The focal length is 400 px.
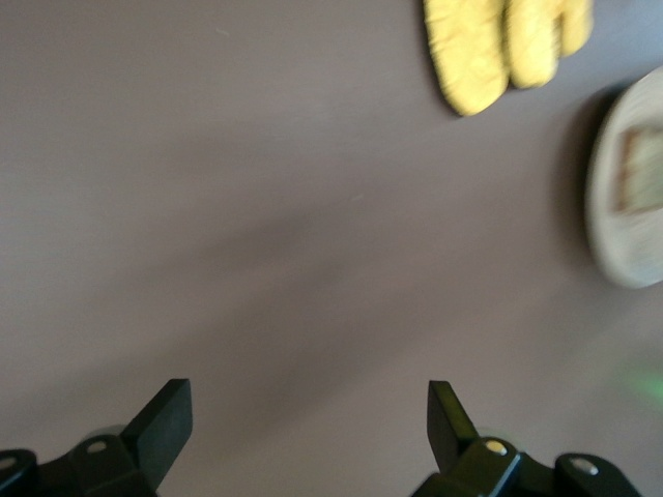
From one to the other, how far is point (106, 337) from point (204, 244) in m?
0.10

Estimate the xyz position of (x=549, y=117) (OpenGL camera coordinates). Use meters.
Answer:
(0.270, 0.170, -0.500)

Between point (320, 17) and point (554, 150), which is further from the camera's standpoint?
point (554, 150)

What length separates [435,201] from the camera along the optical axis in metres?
0.44

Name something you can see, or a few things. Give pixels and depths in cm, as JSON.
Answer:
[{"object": "plate", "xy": [622, 259], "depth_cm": 57.8}]

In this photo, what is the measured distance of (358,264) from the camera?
1.320 ft

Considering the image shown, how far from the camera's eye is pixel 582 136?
0.54 metres

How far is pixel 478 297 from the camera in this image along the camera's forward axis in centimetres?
48.4

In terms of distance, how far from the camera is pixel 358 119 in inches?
15.05

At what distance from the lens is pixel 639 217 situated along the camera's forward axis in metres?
0.59

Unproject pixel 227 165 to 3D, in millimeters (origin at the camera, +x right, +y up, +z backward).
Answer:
(-89, 73, -333)

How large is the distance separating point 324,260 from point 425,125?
177mm

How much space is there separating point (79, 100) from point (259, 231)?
0.529 ft

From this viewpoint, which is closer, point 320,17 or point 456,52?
point 320,17

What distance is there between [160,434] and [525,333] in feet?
1.69

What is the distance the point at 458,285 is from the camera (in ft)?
1.53

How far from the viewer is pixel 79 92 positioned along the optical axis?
28.1cm

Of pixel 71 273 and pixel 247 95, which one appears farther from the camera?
pixel 247 95
